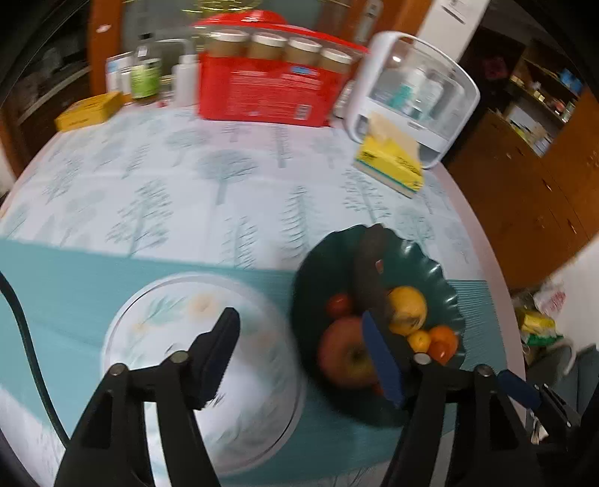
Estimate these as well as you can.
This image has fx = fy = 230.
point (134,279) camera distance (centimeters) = 20.0
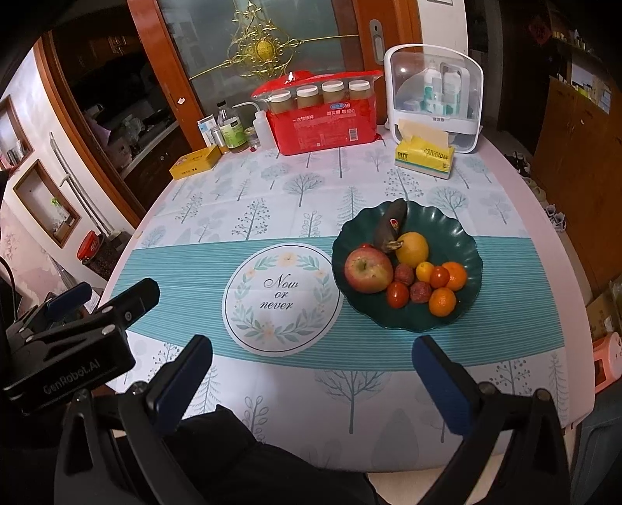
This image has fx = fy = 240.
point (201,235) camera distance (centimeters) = 50.5
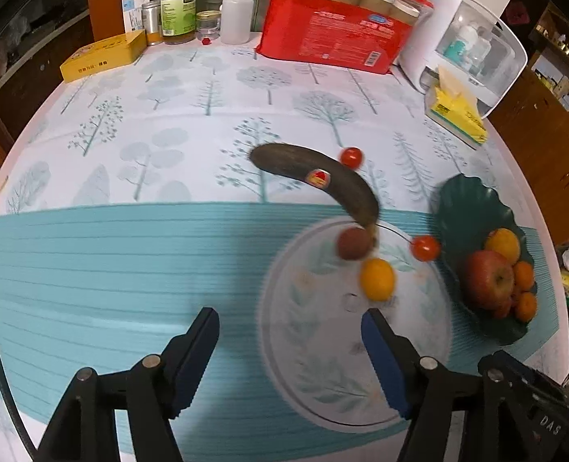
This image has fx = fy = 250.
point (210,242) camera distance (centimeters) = 20.9
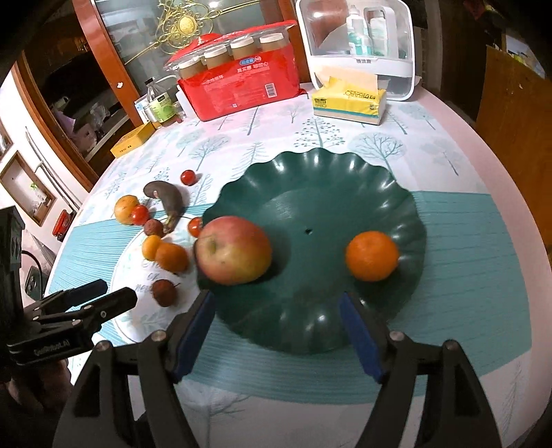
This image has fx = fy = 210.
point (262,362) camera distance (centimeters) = 16.5
